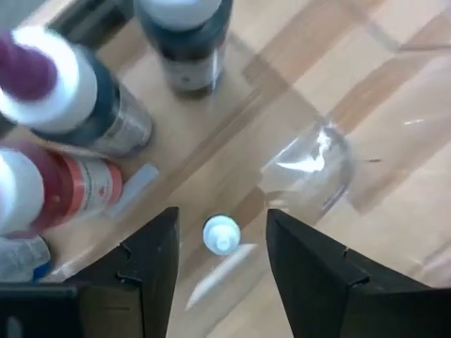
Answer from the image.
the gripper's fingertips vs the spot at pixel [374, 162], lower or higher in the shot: lower
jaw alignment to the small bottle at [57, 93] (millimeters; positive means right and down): (-51, -47)
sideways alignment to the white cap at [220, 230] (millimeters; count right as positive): -1
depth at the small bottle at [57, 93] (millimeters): 86
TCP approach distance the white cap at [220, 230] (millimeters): 30
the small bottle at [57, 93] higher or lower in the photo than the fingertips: higher
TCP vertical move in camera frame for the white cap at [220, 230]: down
